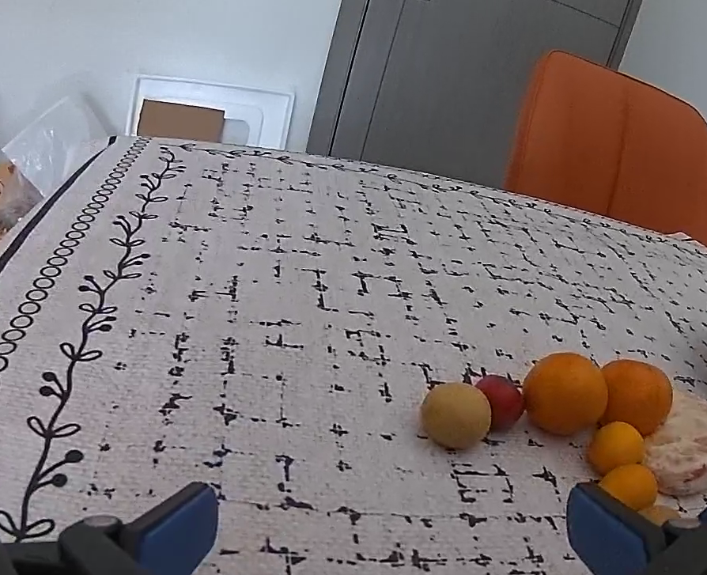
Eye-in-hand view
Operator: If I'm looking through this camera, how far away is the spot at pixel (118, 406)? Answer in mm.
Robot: Approximately 205 mm.
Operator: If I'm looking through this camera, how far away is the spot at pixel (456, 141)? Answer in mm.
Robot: Approximately 1752 mm.
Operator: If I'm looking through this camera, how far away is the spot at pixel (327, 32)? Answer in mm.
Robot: Approximately 1559 mm.
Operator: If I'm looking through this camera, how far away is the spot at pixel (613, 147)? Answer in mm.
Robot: Approximately 840 mm.
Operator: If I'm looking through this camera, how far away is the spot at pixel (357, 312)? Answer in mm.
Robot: Approximately 294 mm.
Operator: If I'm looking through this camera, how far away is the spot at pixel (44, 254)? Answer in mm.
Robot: Approximately 282 mm.
